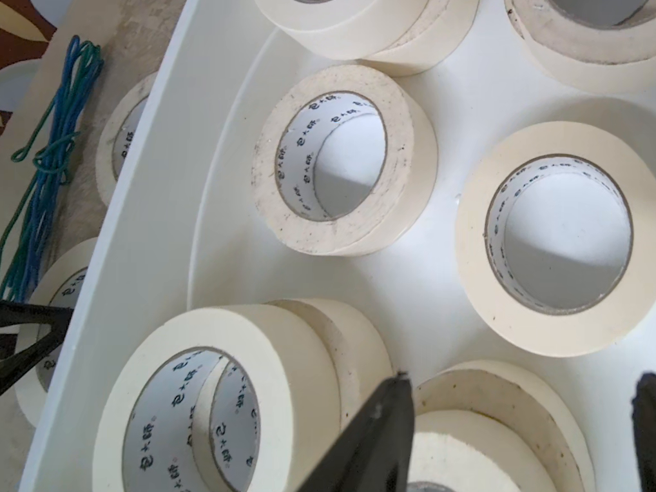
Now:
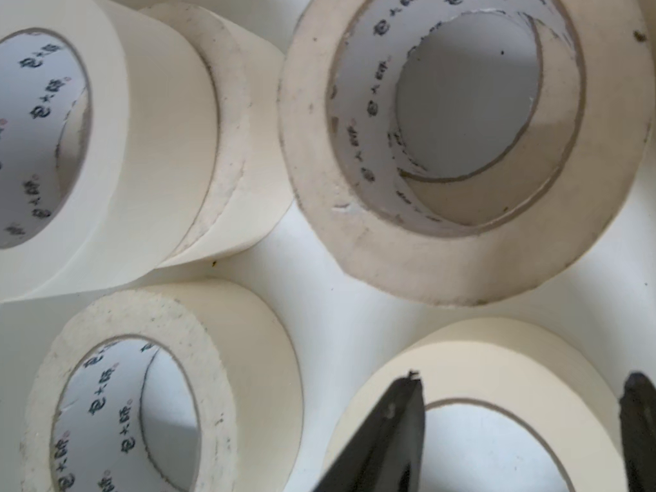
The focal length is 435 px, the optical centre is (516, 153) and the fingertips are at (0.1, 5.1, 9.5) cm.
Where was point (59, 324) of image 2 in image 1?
[298, 79]
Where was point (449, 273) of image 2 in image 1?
[597, 47]
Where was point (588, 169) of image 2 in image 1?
out of view
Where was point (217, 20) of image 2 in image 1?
out of view
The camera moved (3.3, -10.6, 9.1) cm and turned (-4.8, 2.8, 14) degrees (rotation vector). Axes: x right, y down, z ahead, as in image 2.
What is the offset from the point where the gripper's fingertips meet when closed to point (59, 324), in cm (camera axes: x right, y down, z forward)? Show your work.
Same point in image 1: (298, 79)
Lens distortion: small, but non-square pixels can throw off triangulation
Estimated depth ~ 21.9 cm
Right of the camera ~ -23.1 cm
Down from the camera ~ 8.0 cm
From the fingertips = (right, down, depth) - fingertips = (-23.1, 8.0, 21.9) - (0.1, 5.1, 9.5) = (-23.2, 2.9, 12.4) cm
Between the fingers? no
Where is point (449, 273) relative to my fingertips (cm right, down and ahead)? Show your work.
Same point in image 1: (597, 47)
Lens distortion: small
Without the rotation = (597, 47) rotated by (4.8, -2.8, -14) degrees = (544, -6)
Disparity in y = -6 - 273 = -279 px
Pixels from centre = -6 - 153 = -159 px
Depth = (focal length * move down - pixels from centre * move ahead) / disparity = (435 * (-10.6) - (-159) * 9.1) / (-279) = (-4611 - (-1446.9)) / (-279) = -3164.1 / (-279) = 11.3 cm
Right of the camera ~ -1.7 cm
Down from the camera ~ 2.9 cm
From the fingertips = (right, down, depth) - fingertips = (-1.7, 2.9, 11.3) - (0.1, 5.1, 9.5) = (-1.8, -2.2, 1.8) cm
Between the fingers? no
